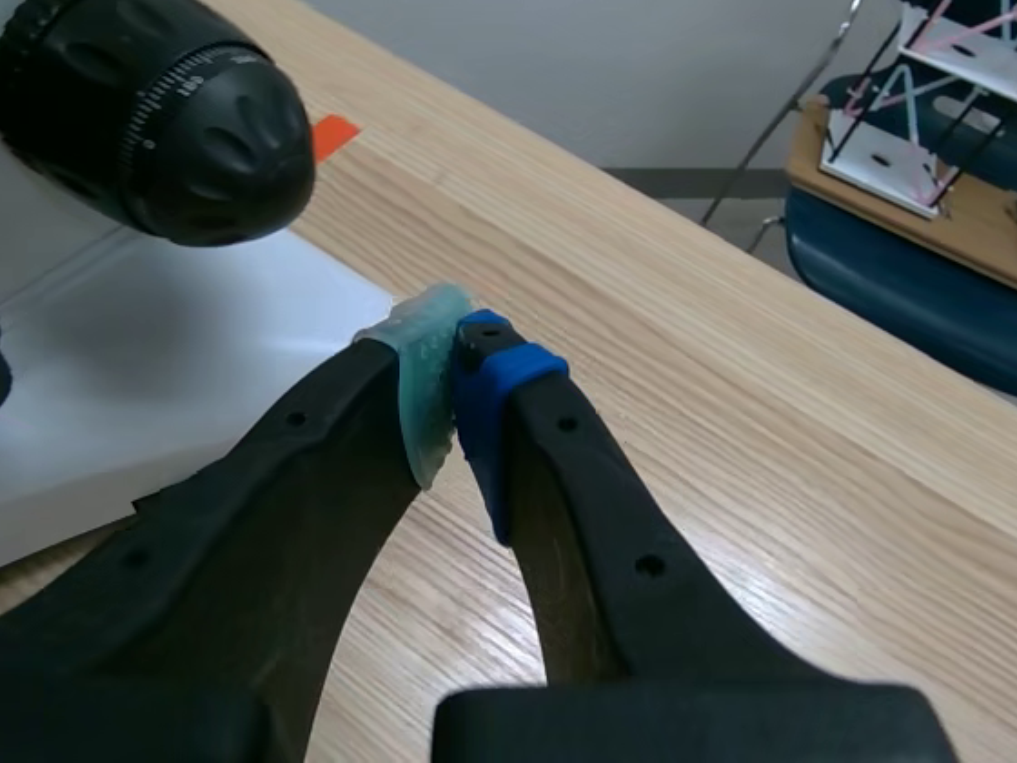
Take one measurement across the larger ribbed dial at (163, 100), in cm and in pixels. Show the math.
Actual size ~ 5.1 cm
Edge pixels: (94, 208), (219, 16)
Apparent size = sqrt((219 - 94)**2 + (208 - 16)**2) = 229 px
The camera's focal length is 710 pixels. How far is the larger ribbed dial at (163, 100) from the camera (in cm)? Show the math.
Distance = focal length * actual size / apparent size = 710 * 5.1 / 229 = 15.8 cm
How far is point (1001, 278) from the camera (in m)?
0.889
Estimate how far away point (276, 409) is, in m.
0.092
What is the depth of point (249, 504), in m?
0.074
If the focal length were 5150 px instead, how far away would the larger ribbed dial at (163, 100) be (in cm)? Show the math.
Distance = focal length * actual size / apparent size = 5150 * 5.1 / 229 = 114.7 cm
